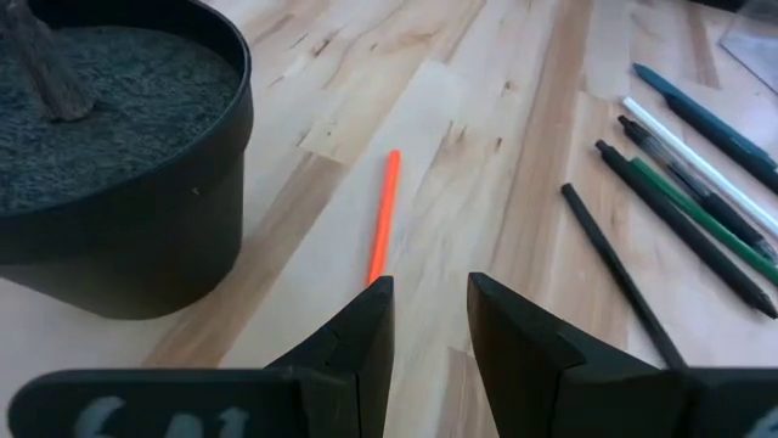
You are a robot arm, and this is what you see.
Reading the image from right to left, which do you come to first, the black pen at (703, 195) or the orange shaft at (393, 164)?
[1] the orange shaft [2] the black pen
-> [2]
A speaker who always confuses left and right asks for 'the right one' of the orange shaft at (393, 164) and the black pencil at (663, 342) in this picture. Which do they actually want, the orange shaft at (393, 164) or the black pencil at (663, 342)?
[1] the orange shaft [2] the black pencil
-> [1]
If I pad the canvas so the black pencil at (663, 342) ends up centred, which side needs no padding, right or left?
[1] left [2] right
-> [1]
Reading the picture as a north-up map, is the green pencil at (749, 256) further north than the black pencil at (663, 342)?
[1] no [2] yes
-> [2]
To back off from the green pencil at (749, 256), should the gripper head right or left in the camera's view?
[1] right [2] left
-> [2]
